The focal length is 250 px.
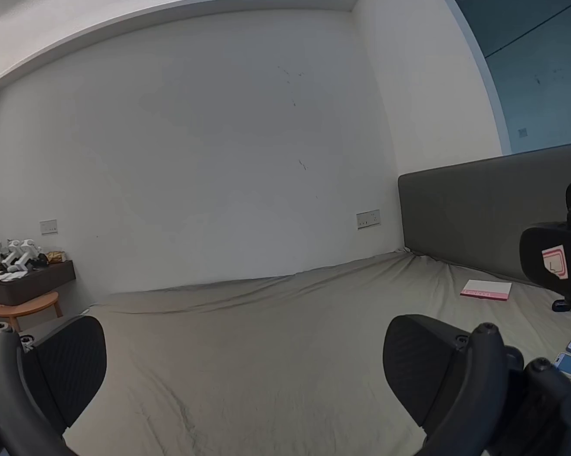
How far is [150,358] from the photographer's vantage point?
2.250ft

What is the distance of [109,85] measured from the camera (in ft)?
3.81

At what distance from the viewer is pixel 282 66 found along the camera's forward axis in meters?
1.38

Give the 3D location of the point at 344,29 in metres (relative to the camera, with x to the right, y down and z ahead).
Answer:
(0.515, -1.464, 1.431)

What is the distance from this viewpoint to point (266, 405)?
20.04 inches

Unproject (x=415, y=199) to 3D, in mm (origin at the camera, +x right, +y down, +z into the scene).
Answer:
(811, -153, 1400)

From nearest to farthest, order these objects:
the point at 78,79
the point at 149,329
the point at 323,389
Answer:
the point at 323,389, the point at 149,329, the point at 78,79

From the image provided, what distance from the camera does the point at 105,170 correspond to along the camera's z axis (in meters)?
1.23

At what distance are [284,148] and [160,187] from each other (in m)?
0.79

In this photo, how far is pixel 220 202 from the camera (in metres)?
1.40

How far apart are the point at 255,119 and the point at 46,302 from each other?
5.254ft

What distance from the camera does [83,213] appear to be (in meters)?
1.23

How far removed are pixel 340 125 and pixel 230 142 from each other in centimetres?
72.3

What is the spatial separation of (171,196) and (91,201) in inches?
22.53

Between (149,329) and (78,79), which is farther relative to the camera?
(78,79)

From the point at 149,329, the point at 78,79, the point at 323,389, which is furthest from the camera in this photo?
the point at 78,79

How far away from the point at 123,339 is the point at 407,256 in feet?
5.18

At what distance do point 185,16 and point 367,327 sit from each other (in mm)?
2095

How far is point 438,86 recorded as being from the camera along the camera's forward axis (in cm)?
101.9

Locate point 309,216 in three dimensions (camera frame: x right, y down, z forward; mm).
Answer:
(145, -68, 1504)

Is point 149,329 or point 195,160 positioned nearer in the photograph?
point 149,329

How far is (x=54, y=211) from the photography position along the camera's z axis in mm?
1173

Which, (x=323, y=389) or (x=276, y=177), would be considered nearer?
(x=323, y=389)
